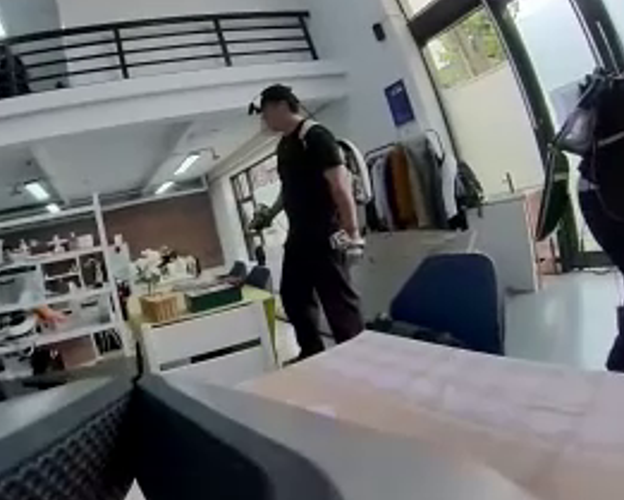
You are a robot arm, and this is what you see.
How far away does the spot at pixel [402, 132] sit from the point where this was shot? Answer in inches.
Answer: It's roughly 166.1 inches from the lens.
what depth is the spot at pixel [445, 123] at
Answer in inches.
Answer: That's 158.8 inches.
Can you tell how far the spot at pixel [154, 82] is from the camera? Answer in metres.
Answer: 3.207 metres from the camera.
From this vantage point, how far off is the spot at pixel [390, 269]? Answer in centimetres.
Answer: About 339.7 centimetres.
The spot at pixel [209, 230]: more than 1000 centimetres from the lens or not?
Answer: No.
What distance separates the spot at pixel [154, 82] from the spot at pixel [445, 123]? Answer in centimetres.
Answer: They're about 315.4 centimetres apart.
